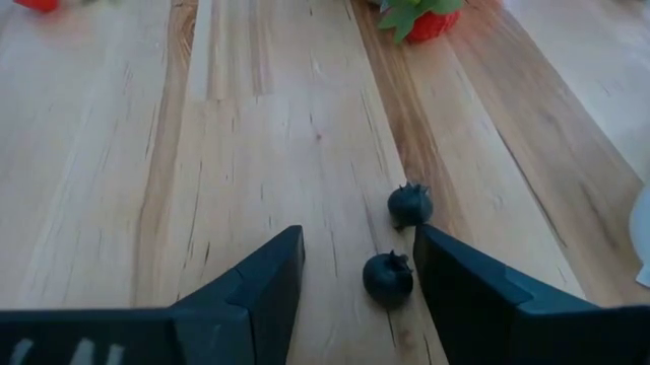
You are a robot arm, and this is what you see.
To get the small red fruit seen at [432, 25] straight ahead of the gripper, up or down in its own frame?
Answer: up
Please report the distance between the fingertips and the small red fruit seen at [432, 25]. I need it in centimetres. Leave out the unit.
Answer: 11.3
